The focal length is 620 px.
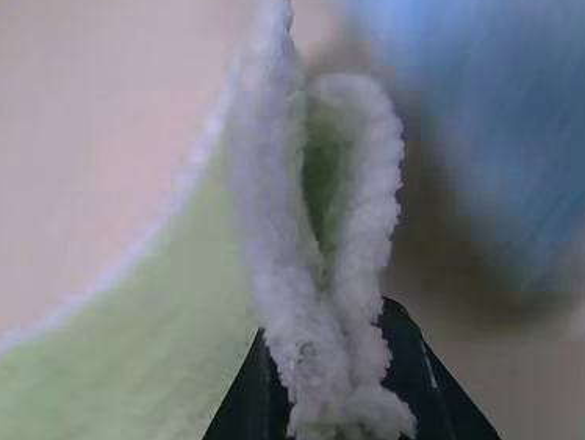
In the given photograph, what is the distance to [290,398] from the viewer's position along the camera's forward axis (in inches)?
2.52

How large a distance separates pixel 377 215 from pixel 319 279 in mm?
14

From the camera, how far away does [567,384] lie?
0.11 m

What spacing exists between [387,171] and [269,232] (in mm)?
21

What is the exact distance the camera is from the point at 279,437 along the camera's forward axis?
0.199 feet

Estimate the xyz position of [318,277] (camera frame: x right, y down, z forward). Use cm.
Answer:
(0.3, 0.7, 7.2)

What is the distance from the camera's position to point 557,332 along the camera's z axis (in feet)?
0.36

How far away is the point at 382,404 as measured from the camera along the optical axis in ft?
0.20

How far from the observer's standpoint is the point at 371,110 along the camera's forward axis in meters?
0.09

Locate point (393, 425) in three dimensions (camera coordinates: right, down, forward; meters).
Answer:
(0.010, 0.021, 0.061)

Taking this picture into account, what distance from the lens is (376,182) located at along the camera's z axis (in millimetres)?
84

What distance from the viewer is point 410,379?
6.6 centimetres

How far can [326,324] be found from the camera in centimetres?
6.8

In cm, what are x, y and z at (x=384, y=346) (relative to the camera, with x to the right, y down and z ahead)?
(1.0, 1.4, 6.8)
